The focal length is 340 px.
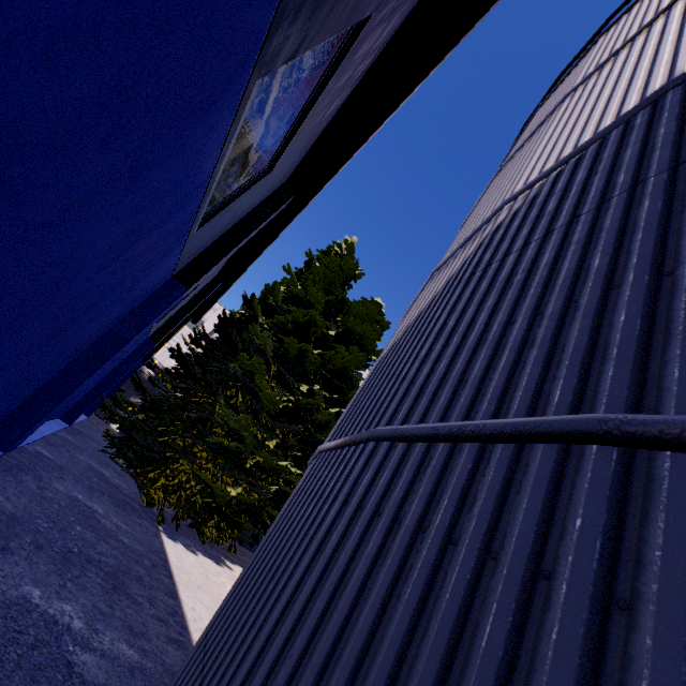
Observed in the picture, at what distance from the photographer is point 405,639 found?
1.19 metres

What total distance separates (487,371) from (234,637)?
2339 millimetres

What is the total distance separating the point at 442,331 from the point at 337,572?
1.85 m

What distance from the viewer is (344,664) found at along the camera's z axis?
132 centimetres

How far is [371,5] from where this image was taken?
4.56 m

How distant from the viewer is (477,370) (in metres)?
2.01

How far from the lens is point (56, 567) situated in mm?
4488

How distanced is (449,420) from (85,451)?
15077 mm

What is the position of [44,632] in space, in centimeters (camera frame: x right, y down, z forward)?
(-290, 282, 333)

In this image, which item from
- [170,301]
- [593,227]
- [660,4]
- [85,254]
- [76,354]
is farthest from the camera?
[170,301]

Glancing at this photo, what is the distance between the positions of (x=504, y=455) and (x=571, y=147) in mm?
3583

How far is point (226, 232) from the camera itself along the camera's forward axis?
997 cm

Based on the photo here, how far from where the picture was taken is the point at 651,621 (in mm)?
788

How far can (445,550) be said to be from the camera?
1319 mm

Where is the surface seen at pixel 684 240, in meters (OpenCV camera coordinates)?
(1.49, -0.45, 1.49)

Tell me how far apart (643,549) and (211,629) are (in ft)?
10.7

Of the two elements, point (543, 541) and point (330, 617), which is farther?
point (330, 617)

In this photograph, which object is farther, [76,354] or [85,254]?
[76,354]

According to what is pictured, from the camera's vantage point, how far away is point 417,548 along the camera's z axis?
1.43 m

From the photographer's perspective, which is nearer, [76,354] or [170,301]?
[76,354]

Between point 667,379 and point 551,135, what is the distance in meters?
4.62

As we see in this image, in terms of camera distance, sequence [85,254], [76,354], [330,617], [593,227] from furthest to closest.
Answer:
[76,354] > [85,254] > [593,227] > [330,617]

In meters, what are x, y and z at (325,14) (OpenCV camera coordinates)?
(-0.19, -3.53, 3.68)
